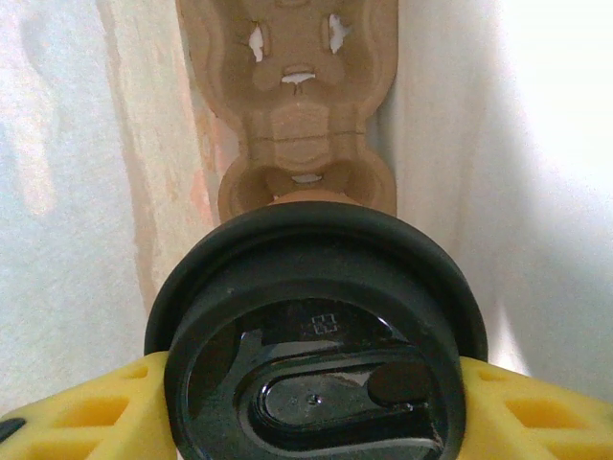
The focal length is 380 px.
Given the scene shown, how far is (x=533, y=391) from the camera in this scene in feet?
0.232

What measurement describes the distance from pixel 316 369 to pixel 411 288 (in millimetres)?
27

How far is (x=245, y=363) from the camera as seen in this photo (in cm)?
8.2

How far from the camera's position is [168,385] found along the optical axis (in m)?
0.078

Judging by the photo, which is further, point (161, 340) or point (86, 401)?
point (161, 340)

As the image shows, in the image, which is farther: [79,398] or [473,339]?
[473,339]

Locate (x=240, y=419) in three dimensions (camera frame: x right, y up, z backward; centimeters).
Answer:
(-1.5, -4.3, -8.6)

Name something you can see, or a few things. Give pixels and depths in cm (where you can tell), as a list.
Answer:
- brown moulded carrier [298,96]
- bag [68,191]
- coffee [316,331]: 8.0 cm

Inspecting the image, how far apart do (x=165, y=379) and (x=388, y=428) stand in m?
0.051

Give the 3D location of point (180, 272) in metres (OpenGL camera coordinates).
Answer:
(-0.030, -0.009, -0.087)

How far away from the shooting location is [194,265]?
0.086 metres

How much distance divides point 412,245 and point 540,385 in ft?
0.120

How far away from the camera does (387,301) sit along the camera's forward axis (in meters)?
0.074

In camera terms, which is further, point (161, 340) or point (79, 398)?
point (161, 340)

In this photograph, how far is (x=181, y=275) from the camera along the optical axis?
0.087m

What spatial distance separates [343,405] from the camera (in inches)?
3.43

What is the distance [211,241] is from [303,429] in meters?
0.050

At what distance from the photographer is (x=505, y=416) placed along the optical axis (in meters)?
0.062
